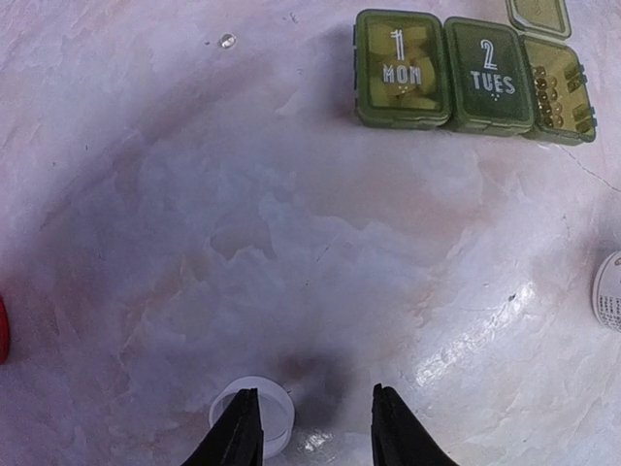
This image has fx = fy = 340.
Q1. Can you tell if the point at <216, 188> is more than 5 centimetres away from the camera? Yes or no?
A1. Yes.

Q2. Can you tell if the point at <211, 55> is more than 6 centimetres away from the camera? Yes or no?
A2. Yes.

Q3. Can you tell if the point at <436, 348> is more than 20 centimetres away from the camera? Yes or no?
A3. No.

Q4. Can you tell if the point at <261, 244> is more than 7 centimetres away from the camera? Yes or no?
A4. Yes.

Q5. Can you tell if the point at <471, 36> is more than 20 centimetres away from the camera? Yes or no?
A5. No.

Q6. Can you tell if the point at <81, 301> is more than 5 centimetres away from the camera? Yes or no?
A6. Yes.

